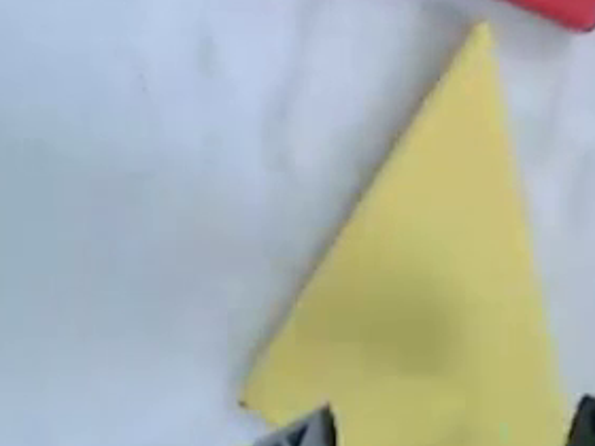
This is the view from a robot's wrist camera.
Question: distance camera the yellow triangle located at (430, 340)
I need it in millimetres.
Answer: About 153 millimetres

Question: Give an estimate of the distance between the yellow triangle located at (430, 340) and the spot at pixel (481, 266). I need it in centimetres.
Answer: About 1.5 centimetres

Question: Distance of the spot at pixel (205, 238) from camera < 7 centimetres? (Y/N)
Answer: N

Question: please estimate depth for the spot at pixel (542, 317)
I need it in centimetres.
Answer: About 15.1 centimetres

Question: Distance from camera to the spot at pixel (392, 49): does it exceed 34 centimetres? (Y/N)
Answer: N

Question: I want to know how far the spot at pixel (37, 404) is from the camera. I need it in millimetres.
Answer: About 162 millimetres

